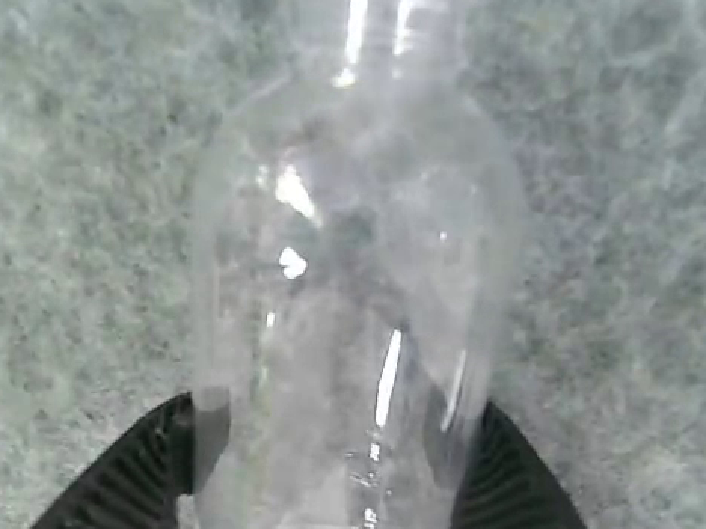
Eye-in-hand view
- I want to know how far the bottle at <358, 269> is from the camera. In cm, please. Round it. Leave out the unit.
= 10
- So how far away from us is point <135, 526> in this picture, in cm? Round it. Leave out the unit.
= 9
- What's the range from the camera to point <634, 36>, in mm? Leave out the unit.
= 94
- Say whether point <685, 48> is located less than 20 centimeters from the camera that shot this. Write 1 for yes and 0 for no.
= 1
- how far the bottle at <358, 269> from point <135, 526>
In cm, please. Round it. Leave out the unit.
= 5
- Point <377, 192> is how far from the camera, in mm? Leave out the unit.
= 100
